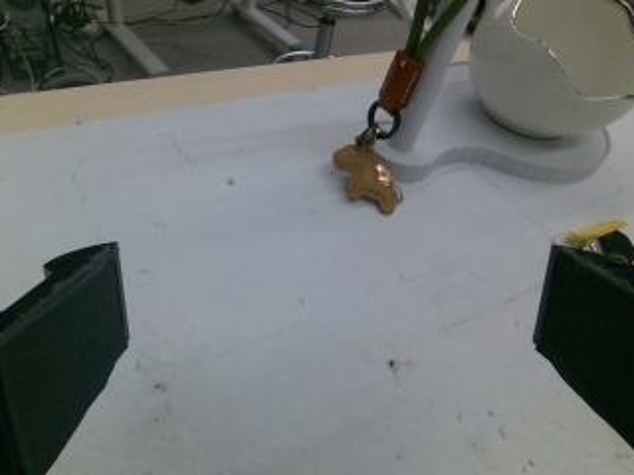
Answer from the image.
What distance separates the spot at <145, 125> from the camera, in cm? Approx. 31.0 centimeters
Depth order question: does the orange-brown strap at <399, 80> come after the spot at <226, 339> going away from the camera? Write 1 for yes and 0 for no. 1
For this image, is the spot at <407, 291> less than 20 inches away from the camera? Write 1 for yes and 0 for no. 1
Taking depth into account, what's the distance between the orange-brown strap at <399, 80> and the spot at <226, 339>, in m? Approx. 0.192 meters
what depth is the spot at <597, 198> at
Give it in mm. Approx. 359 millimeters
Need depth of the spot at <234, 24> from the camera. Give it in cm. Approx. 187.8 centimeters
